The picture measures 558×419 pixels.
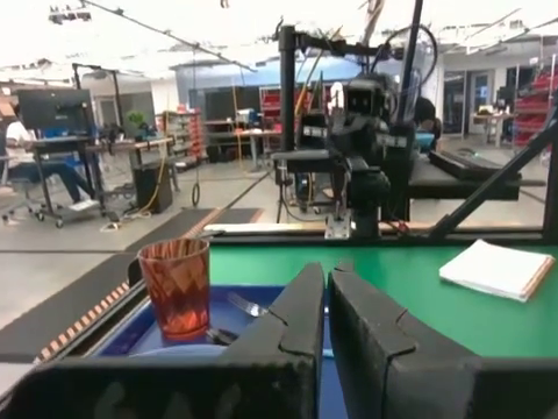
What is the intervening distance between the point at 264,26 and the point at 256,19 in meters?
0.120

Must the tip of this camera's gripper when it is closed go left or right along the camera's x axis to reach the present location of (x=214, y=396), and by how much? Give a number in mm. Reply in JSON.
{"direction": "left", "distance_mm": 20}

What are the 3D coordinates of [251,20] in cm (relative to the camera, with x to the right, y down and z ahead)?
(-31.8, -222.8, 445.2)

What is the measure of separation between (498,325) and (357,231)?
316 millimetres

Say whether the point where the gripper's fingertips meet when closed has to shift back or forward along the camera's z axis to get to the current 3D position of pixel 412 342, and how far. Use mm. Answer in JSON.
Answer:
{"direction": "back", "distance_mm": 48}

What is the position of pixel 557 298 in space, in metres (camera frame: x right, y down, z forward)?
(0.358, 0.114, 0.466)

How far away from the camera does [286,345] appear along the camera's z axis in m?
0.061

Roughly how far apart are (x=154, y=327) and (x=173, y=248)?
0.342ft

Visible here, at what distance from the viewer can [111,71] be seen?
478.3cm

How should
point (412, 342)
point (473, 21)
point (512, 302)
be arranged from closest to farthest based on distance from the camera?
point (412, 342) → point (512, 302) → point (473, 21)

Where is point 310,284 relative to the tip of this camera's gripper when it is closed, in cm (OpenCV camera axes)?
(-0.6, -0.3, -2.1)

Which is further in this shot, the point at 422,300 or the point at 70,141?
the point at 70,141

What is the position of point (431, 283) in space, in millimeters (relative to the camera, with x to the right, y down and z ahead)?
(218, 105, 528)

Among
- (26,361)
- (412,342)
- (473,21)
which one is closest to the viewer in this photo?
(412,342)

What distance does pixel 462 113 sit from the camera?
4.282 metres

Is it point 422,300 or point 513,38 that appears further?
point 513,38

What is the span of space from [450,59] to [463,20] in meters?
0.401

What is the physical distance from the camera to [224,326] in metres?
0.463

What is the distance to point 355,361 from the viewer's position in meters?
0.074

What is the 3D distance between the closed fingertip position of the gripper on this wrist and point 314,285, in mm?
23

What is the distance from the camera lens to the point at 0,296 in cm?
245.2

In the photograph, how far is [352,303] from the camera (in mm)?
77

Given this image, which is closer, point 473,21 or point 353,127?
point 353,127

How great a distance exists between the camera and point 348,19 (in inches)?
160.55

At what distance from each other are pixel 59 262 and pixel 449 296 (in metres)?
3.102

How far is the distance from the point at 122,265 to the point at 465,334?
8.942ft

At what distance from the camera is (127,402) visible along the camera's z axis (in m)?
0.036
